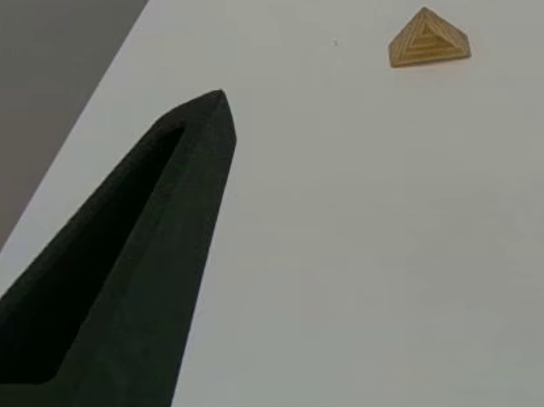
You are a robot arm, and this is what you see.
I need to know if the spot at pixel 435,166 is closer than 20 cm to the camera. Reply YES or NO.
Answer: NO
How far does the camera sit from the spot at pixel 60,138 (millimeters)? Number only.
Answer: 997
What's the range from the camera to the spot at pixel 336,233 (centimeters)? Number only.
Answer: 41
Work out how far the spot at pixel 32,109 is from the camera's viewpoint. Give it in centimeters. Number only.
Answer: 97
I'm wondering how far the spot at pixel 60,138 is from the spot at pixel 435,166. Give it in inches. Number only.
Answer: 25
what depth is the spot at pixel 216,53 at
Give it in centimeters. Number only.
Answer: 55
